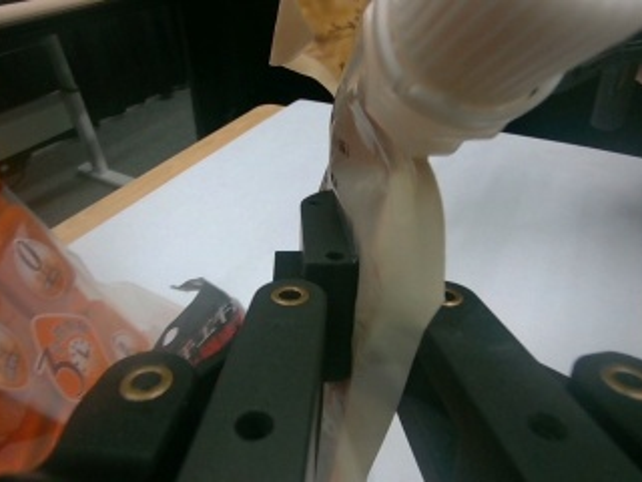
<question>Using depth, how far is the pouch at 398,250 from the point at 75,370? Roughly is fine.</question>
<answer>approx 0.21m</answer>
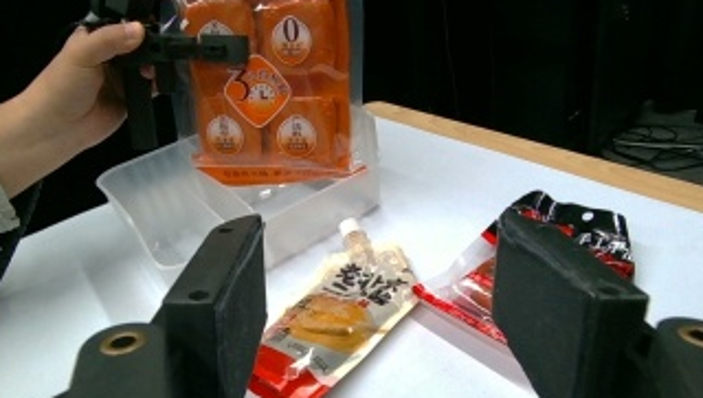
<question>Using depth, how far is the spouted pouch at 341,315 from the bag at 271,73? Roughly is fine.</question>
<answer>approx 0.22m</answer>
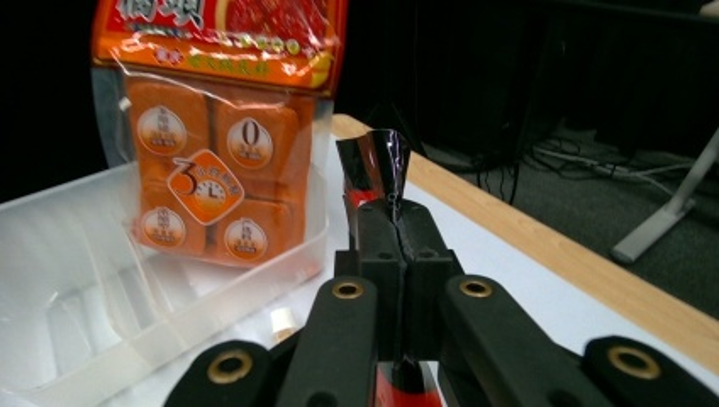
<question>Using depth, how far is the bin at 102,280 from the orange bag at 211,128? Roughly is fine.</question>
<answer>approx 0.18m</answer>
